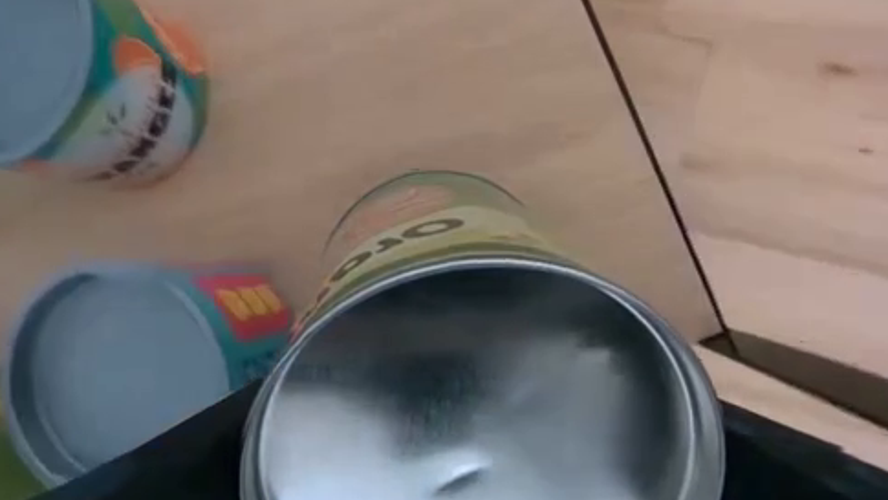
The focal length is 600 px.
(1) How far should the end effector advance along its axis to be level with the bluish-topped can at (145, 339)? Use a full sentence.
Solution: In the gripper's forward direction, the gap from the tips to the bluish-topped can at (145, 339) measures 0.045 meters.
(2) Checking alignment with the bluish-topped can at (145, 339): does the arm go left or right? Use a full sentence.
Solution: To line up with the bluish-topped can at (145, 339), the gripper must shift left.
